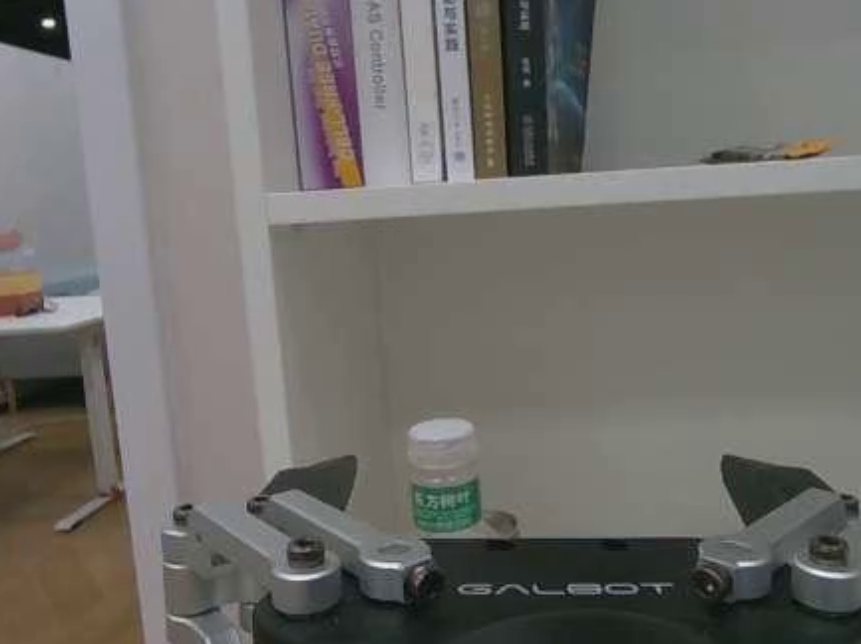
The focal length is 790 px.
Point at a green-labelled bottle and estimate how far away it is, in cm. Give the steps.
Location: (442, 478)
Edge pixels: (410, 478), (476, 473)
Size in the image = sqrt((476 - 410)**2 + (478 - 473)**2) = 66 px
True size ~ 3.8 cm
Depth = focal length * true size / size in the image = 790 * 3.8 / 66 = 45.5 cm
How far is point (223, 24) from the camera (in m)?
0.438
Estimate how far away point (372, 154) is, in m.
0.500
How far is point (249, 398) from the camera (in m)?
0.730
